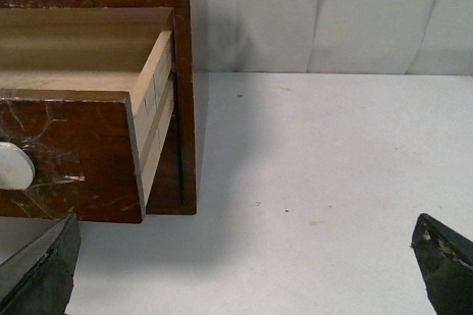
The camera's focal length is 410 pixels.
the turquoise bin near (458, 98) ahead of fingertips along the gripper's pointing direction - Can't see any turquoise bin.
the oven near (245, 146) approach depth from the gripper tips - No oven in this image.
